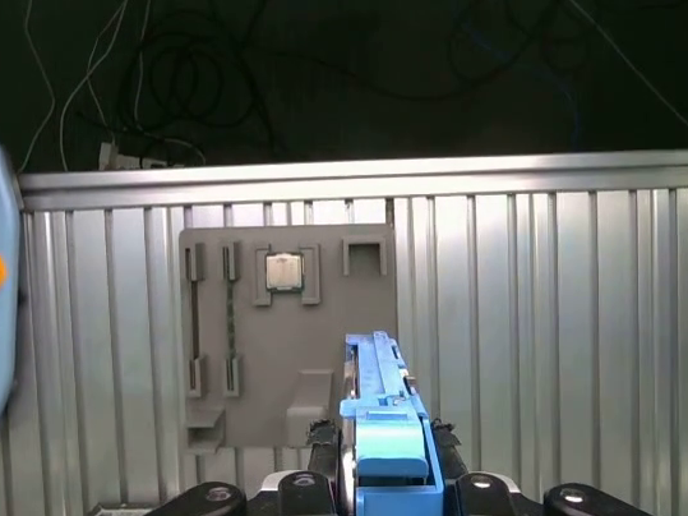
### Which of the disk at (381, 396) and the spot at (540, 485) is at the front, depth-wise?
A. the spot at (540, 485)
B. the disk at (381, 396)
B

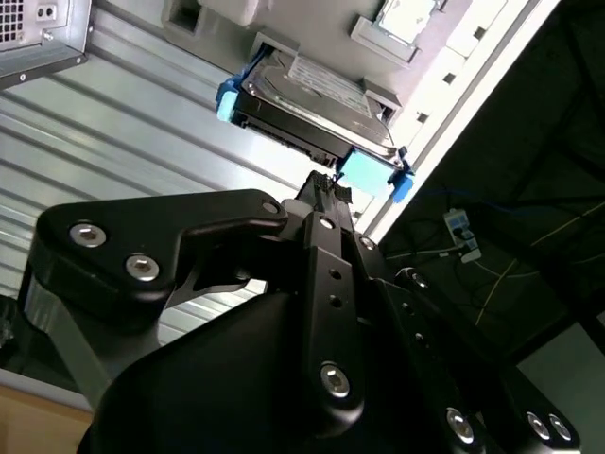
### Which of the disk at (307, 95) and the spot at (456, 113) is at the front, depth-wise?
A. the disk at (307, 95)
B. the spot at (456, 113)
A

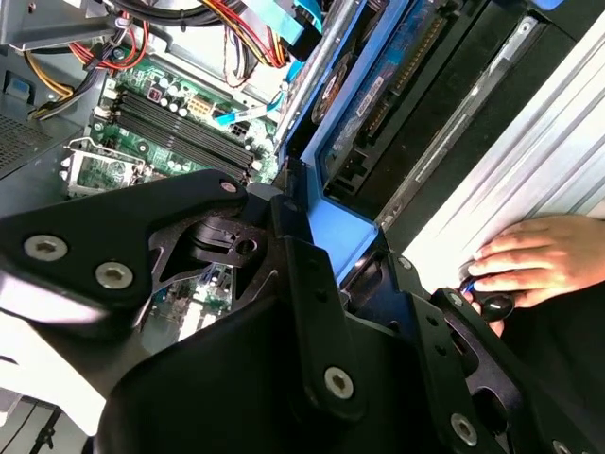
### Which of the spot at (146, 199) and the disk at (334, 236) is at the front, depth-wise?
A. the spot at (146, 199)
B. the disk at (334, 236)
A

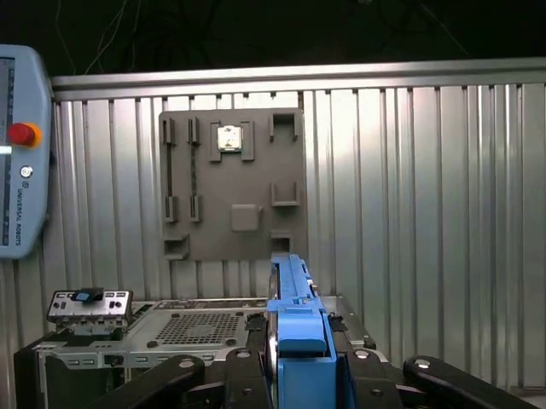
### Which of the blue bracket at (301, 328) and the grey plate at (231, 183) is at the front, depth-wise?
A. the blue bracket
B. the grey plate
A

